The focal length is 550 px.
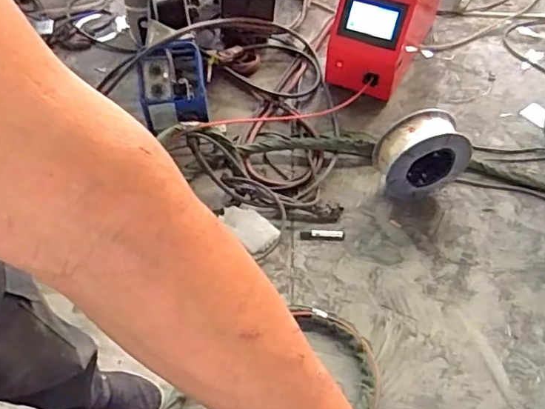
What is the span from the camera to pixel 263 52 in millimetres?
2084

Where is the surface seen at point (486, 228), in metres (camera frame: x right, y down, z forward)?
(0.620, 0.070, 1.601)

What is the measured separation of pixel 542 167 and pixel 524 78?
451 millimetres

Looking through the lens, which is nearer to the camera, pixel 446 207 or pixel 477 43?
pixel 446 207

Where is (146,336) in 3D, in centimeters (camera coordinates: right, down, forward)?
(-6.2, 6.6, 27.4)

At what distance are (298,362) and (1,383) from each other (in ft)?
1.86

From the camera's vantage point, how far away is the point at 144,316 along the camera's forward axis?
263 millimetres

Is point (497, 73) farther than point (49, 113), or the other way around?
point (497, 73)

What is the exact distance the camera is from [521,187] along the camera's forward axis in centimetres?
168.8

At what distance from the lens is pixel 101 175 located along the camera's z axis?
231 millimetres

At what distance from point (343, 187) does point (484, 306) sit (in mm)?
527

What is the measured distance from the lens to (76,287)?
10.45 inches

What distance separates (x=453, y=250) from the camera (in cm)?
155.0

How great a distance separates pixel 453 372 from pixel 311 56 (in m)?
1.26

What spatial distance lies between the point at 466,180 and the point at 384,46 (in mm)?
521

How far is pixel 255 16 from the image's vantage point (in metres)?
2.07

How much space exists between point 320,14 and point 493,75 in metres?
0.75

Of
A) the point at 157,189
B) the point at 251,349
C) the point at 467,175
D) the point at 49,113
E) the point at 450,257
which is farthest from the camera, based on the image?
the point at 467,175

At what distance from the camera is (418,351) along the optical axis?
4.481 ft

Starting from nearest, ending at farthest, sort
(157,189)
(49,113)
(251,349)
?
1. (49,113)
2. (157,189)
3. (251,349)

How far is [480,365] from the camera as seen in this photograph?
1.34 m

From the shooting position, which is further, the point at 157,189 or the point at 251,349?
the point at 251,349

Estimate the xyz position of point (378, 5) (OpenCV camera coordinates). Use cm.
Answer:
(34.8, -65.5, 182.0)
